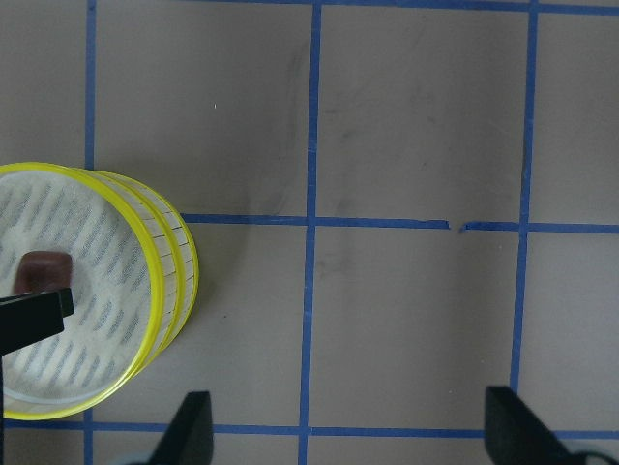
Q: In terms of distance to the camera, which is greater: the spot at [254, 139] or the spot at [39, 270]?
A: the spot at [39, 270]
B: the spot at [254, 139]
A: B
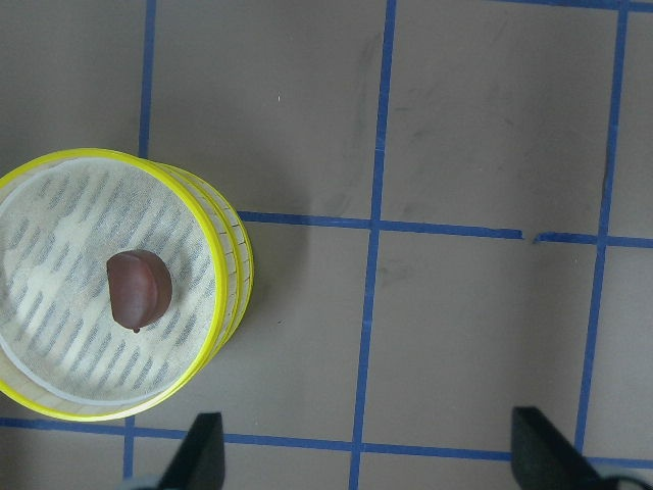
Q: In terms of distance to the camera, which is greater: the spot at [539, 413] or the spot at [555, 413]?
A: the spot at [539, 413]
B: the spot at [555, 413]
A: B
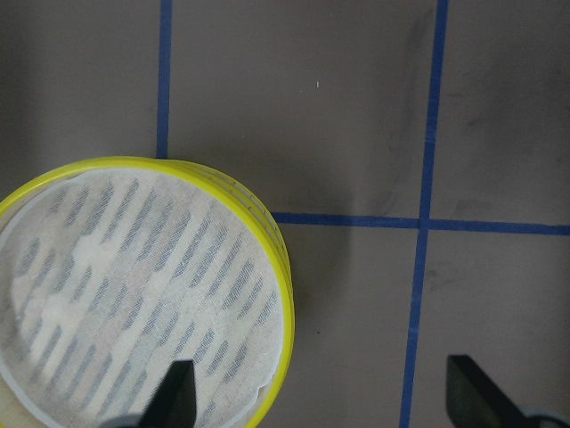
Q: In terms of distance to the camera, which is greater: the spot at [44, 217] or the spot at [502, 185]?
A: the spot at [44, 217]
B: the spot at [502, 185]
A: B
